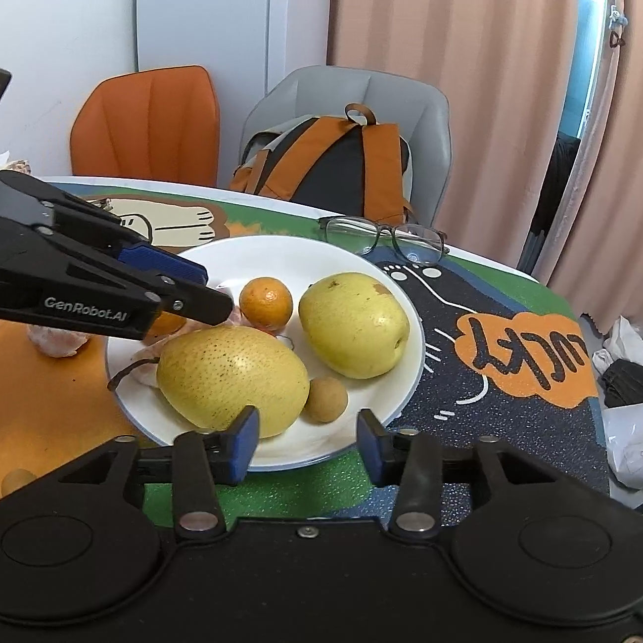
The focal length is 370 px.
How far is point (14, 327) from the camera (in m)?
0.262
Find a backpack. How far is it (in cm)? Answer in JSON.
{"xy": [337, 163], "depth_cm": 62.2}
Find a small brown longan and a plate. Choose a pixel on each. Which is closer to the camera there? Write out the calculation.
Small brown longan: pixel (328, 398), depth ≈ 20.1 cm
Plate: pixel (298, 262), depth ≈ 29.5 cm
Depths: 20.1 < 29.5
Closer: small brown longan
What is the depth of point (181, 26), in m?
0.780
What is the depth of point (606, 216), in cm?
105.3
